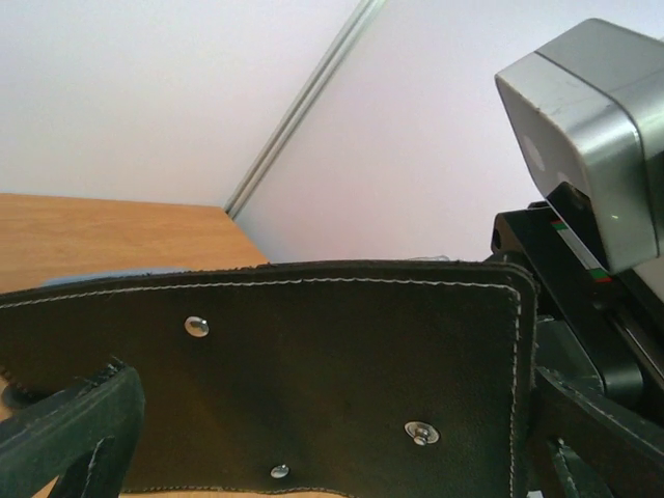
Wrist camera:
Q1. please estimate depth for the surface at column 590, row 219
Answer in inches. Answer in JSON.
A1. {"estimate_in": 3.4}

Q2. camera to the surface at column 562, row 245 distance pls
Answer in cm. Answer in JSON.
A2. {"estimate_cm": 12.8}

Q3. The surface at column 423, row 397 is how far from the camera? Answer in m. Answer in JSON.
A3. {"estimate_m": 0.089}

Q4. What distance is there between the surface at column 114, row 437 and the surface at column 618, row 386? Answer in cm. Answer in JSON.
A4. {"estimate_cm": 11.2}

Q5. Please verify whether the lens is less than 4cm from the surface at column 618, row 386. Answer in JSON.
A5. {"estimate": false}

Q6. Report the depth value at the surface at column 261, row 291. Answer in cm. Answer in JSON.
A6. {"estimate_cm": 8.8}

